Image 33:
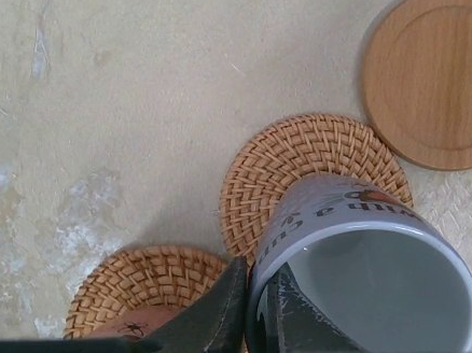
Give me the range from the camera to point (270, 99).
21.2 cm
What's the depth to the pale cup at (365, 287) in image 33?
16.6 cm
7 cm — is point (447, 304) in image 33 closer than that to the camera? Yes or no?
no
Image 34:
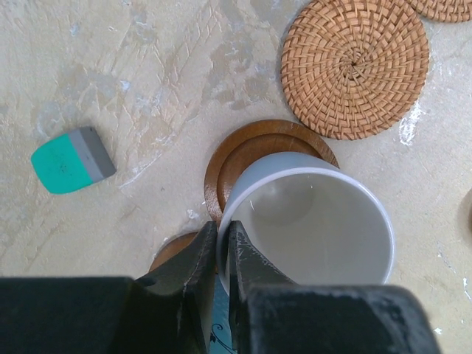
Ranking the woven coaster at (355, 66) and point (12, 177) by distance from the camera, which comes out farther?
point (12, 177)
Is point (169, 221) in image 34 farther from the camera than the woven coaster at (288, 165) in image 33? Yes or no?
yes
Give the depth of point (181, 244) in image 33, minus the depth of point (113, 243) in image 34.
-3.8 cm
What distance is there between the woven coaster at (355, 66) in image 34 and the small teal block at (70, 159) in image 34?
22.5 cm
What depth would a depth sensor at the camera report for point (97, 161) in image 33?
22.2 cm
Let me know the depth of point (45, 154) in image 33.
22.5 cm
